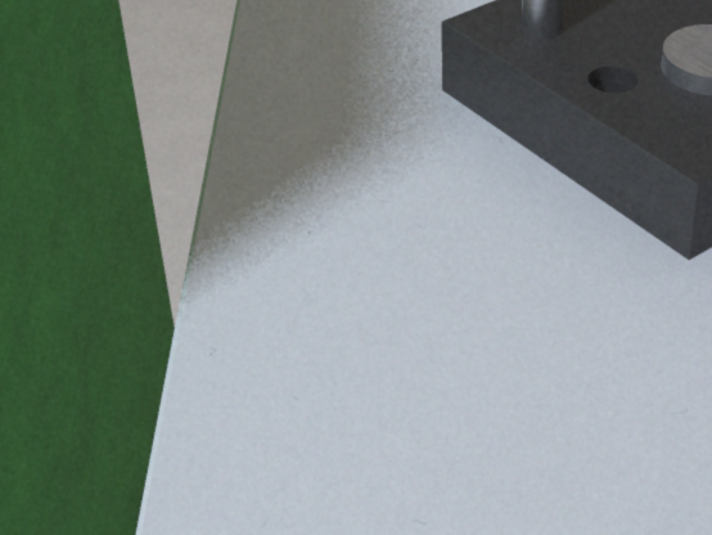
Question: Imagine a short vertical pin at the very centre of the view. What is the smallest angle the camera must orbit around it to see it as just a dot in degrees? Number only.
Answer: 51

